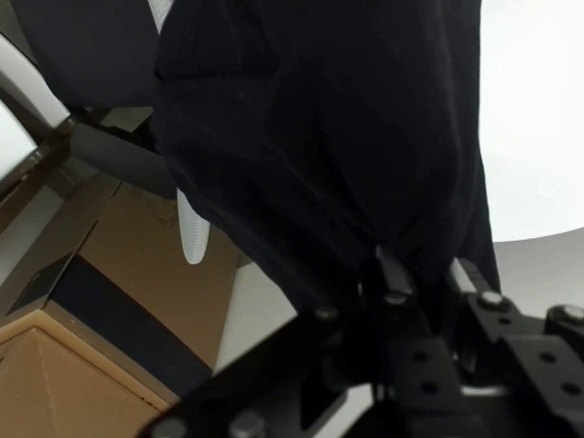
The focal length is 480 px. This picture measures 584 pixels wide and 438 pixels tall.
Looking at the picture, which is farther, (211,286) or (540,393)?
(211,286)

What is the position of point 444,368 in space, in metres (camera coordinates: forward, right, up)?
(0.092, 0.030, -0.029)

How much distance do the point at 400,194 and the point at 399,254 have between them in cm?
2.0

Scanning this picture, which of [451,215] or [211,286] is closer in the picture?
[451,215]

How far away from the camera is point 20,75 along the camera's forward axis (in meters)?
1.05

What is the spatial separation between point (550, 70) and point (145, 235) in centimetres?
108.9

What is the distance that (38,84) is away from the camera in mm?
1062

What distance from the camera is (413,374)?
90mm

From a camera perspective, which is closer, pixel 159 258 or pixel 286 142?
pixel 286 142

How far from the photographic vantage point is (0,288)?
1264 mm

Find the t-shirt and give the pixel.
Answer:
[330, 132]

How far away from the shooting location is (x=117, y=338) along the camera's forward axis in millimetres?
1164

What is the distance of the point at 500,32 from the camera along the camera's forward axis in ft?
2.17

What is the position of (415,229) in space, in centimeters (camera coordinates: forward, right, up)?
(15.6, 4.1, -0.3)

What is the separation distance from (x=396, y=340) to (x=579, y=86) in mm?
758

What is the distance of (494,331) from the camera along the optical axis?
114 mm

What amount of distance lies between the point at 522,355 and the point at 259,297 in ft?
4.86

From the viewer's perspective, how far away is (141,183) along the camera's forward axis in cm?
98.3
